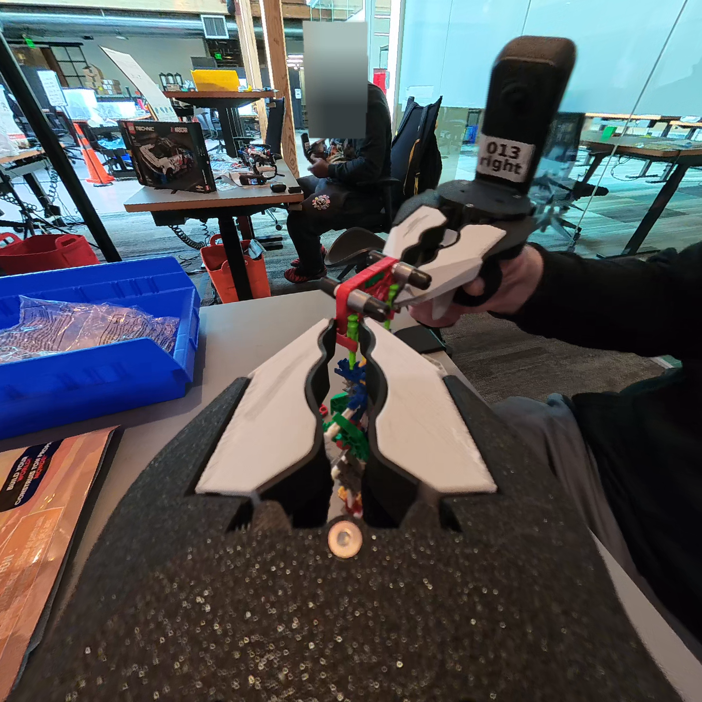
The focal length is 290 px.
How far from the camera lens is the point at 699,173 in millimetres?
3907

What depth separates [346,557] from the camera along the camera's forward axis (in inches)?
1.99

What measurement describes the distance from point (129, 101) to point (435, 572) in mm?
6743

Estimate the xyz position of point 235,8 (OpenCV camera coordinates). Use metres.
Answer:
(-1.818, -5.379, 4.627)

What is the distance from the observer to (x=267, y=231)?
288.6 cm

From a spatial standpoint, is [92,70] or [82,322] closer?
[82,322]

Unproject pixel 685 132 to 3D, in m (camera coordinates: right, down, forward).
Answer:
(3.014, -1.967, 2.652)

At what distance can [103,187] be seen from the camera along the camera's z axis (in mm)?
4294

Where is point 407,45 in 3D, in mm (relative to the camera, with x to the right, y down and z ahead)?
(571, -3102, 2994)

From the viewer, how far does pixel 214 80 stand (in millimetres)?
1953

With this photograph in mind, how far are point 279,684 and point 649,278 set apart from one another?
1.450ft

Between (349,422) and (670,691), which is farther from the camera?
(349,422)

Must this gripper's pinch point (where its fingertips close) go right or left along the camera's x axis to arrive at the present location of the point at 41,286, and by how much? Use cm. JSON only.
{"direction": "left", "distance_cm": 42.8}

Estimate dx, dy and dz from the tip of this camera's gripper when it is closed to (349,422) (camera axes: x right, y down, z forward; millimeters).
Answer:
(-1, 61, 34)

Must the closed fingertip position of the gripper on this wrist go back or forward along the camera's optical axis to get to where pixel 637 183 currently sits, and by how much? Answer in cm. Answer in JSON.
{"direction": "forward", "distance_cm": 383.7}

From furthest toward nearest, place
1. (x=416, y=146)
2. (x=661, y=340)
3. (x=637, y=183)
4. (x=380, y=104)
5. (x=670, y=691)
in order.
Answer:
(x=637, y=183), (x=416, y=146), (x=380, y=104), (x=661, y=340), (x=670, y=691)

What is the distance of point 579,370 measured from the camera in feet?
4.626

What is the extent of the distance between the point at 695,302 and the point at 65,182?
62.83 inches

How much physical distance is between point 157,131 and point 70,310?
136.0 centimetres

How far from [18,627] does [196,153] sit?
156.1cm

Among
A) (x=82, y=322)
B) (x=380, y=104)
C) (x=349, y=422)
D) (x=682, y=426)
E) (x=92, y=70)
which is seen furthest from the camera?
(x=92, y=70)

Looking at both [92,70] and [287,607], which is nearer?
[287,607]

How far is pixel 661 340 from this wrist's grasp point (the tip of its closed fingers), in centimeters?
39.0

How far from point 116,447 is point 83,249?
251.7 cm

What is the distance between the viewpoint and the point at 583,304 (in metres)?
0.308

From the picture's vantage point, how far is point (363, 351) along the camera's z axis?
0.416ft

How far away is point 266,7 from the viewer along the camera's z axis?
2642 millimetres
